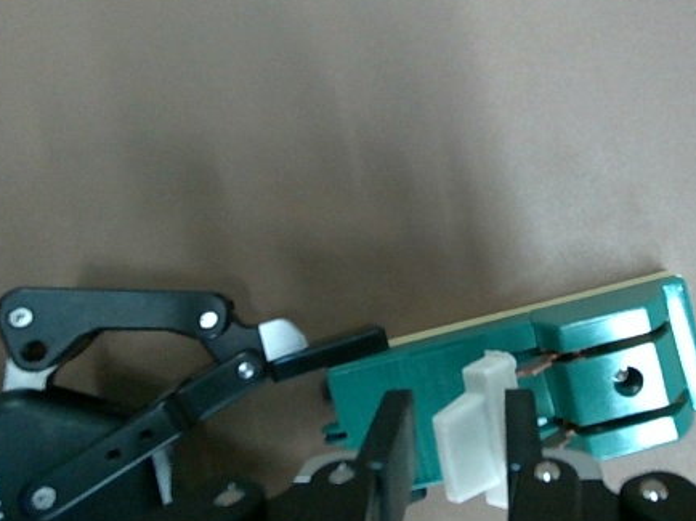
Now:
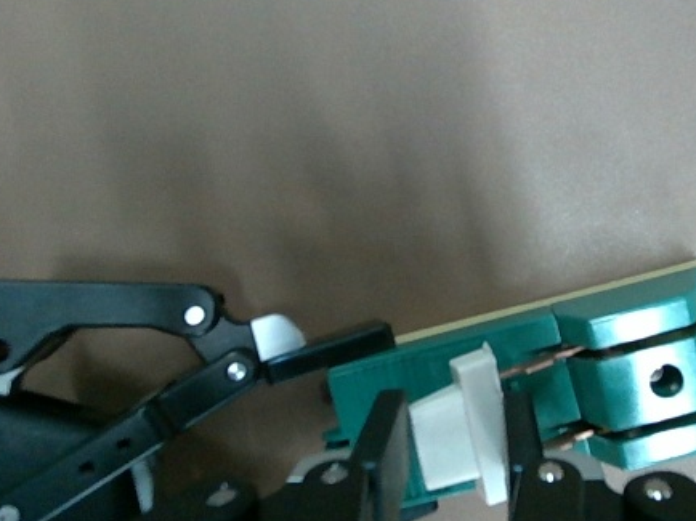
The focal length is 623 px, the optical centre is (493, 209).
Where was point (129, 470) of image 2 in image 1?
[150, 457]
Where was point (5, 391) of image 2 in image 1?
[41, 387]
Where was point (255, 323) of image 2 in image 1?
[262, 326]
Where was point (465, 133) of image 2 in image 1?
[454, 154]
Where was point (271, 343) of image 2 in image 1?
[277, 345]
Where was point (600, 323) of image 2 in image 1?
[570, 328]
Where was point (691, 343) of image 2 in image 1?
[652, 348]
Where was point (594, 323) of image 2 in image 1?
[565, 328]
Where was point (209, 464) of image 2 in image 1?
[219, 454]
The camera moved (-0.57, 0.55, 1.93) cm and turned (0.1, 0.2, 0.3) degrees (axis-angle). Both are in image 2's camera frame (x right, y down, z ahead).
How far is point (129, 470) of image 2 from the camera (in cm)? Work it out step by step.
Same point in image 1: (150, 457)
Lens distortion: small
Corrected for the turn = (150, 457) rotated by (-0.1, -0.2, -0.3) degrees = (148, 461)
Disparity in x = 148 - 129 = 19 px
Pixels from centre = 148 - 493 = -345 px
Depth = (focal length · move right - pixels from centre · move ahead) / disparity = (623 · (-0.57) - (-345) · 1.93) / 19 = (-355.11 - (-665.85)) / 19 = 310.74 / 19 = 16.4 cm
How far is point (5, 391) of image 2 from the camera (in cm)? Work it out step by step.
Same point in image 1: (41, 387)
Lens distortion: small
Corrected for the turn = (41, 387) rotated by (-0.1, -0.2, -0.3) degrees = (38, 391)
Disparity in x = 38 - 5 = 33 px
Pixels from centre = 38 - 493 = -455 px
Depth = (focal length · move right - pixels from centre · move ahead) / disparity = (623 · (-0.57) - (-455) · 1.93) / 33 = (-355.11 - (-878.15)) / 33 = 523.04 / 33 = 15.8 cm
